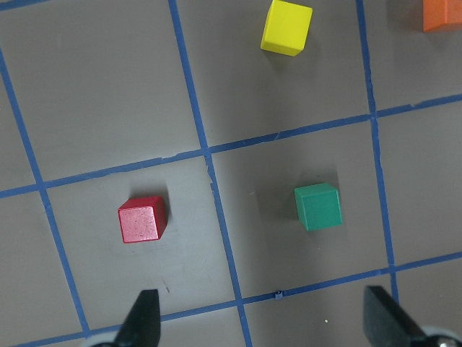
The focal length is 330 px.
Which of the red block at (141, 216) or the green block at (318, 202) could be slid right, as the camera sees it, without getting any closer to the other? the green block
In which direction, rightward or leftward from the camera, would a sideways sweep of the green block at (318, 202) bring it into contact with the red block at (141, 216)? leftward
